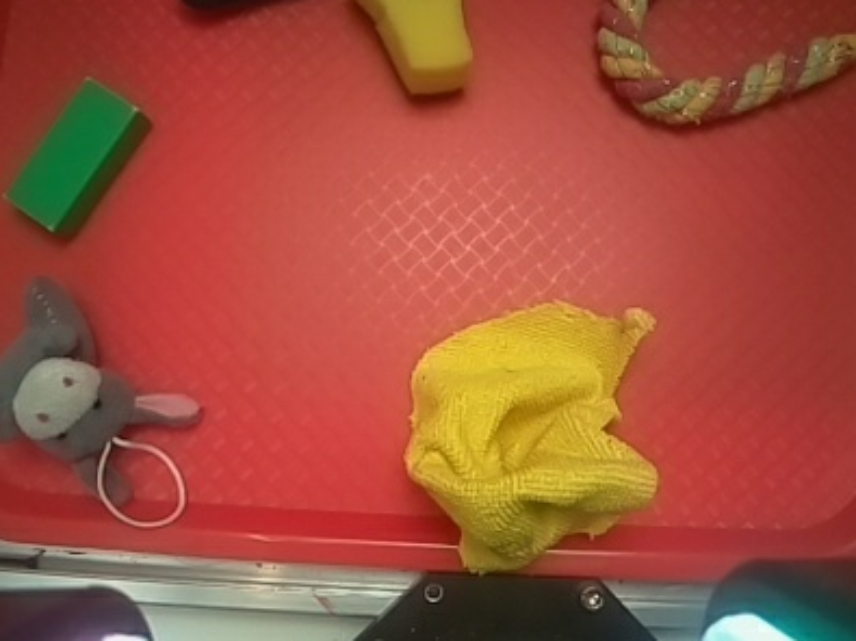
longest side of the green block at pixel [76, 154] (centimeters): 6.2
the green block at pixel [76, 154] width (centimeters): 3.3
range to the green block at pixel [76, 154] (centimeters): 28.9
